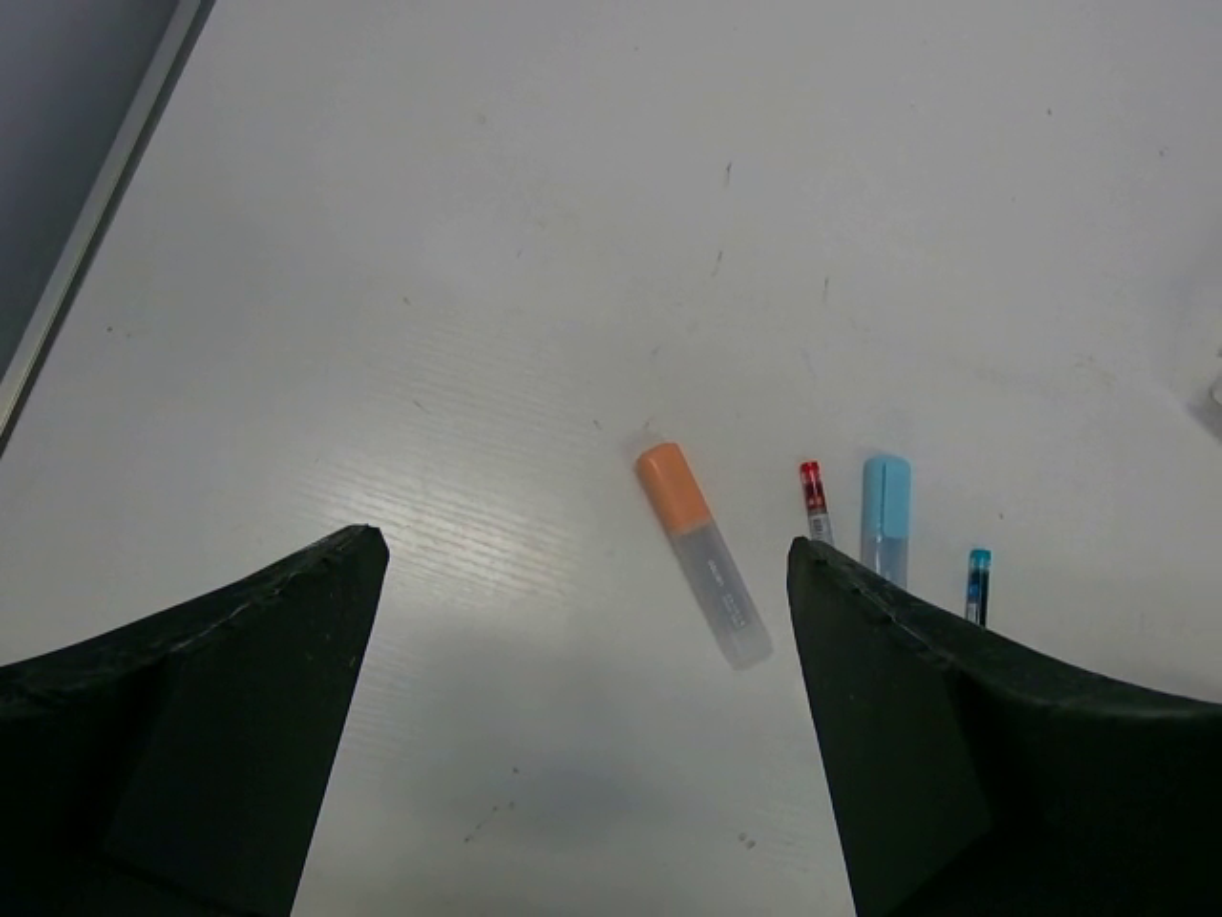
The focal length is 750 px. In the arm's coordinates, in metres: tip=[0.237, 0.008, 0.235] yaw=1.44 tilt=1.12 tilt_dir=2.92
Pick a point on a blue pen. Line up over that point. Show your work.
Blue pen: at (888, 476)
Where the gripper would land: (523, 601)
Error right in the picture ≈ 0.187 m
Error up in the picture ≈ 0.065 m
Picture right, in the arm's axes = (cos(yaw), sin(yaw)) = (cos(1.44), sin(1.44)) = (0.130, 0.991)
Picture up, in the arm's axes = (-sin(yaw), cos(yaw)) = (-0.991, 0.130)
Move = error right * picture right + error up * picture up = 0.187 * (0.130, 0.991) + 0.065 * (-0.991, 0.130) = (-0.040, 0.194) m
New position = tip + move = (0.237, 0.008) + (-0.040, 0.194) = (0.197, 0.202) m
Length of the move = sqrt((-0.040)^2 + 0.194^2) = 0.198 m
Lined up already (within 0.02 m)? 0.198 >= 0.02, so no
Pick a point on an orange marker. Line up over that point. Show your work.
Orange marker: at (663, 472)
Where the gripper would land: (523, 601)
Error right in the picture ≈ 0.065 m
Error up in the picture ≈ 0.062 m
Picture right, in the arm's axes = (cos(yaw), sin(yaw)) = (cos(1.44), sin(1.44)) = (0.130, 0.991)
Picture up, in the arm's axes = (-sin(yaw), cos(yaw)) = (-0.991, 0.130)
Move = error right * picture right + error up * picture up = 0.065 * (0.130, 0.991) + 0.062 * (-0.991, 0.130) = (-0.053, 0.072) m
New position = tip + move = (0.237, 0.008) + (-0.053, 0.072) = (0.184, 0.080) m
Length of the move = sqrt((-0.053)^2 + 0.072^2) = 0.089 m
Lined up already (within 0.02 m)? 0.089 >= 0.02, so no
